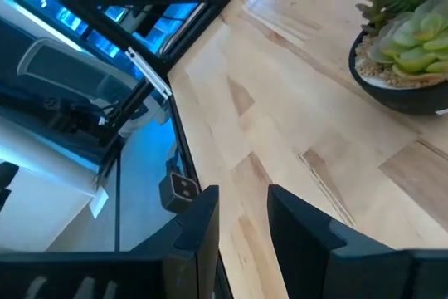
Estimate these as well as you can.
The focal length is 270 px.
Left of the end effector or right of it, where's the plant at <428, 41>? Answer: Right
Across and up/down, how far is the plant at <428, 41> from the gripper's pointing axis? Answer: Right 12.2 centimeters; up 6.1 centimeters
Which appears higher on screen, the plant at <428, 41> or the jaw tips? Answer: The plant at <428, 41>
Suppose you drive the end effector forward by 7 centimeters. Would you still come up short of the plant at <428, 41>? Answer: Yes
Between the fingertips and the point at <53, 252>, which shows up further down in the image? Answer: The point at <53, 252>
